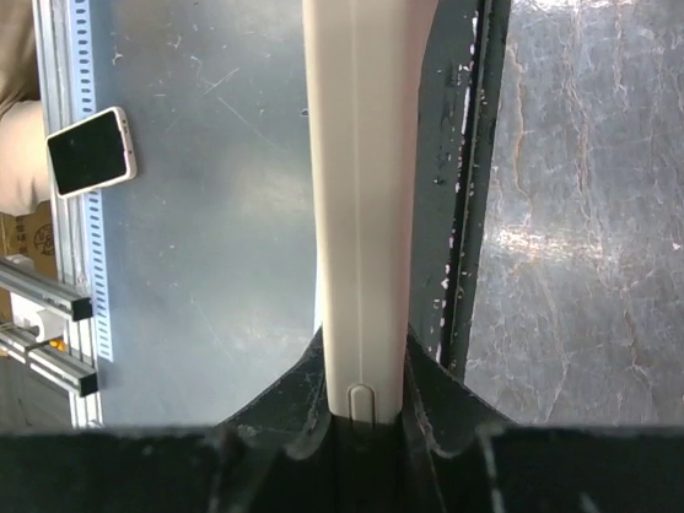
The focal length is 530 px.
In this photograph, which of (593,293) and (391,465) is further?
(593,293)

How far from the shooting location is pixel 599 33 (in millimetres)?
313

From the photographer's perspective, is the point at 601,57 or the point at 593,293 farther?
the point at 593,293

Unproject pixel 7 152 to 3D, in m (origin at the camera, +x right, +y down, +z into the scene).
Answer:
(-0.486, -0.152, 0.801)

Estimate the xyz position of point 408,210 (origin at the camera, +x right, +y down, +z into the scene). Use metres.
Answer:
(0.009, -0.006, 0.068)

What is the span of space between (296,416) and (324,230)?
0.029m

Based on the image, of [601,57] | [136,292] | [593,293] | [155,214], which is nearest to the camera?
[601,57]

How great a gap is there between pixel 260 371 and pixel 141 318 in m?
0.201

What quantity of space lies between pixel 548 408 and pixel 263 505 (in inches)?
14.74

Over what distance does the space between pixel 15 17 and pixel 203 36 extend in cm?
54.3

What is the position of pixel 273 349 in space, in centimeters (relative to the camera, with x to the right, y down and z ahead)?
(-6.8, 9.3, 53.6)

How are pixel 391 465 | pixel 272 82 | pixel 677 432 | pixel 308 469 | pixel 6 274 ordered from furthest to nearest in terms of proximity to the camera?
pixel 6 274
pixel 272 82
pixel 391 465
pixel 308 469
pixel 677 432

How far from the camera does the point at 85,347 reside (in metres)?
0.763

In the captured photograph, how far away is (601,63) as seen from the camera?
0.316 meters

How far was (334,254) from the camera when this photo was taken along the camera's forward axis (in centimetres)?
7.0

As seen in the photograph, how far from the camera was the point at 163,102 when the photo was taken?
1.846 feet

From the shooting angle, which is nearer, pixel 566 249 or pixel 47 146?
pixel 566 249

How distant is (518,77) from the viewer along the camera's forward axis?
0.347 m

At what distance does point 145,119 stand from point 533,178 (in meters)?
0.425

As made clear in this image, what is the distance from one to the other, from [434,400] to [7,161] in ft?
2.928

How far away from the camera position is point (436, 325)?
16.60 inches

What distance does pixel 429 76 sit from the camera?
0.385 m

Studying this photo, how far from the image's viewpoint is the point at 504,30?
1.143 ft
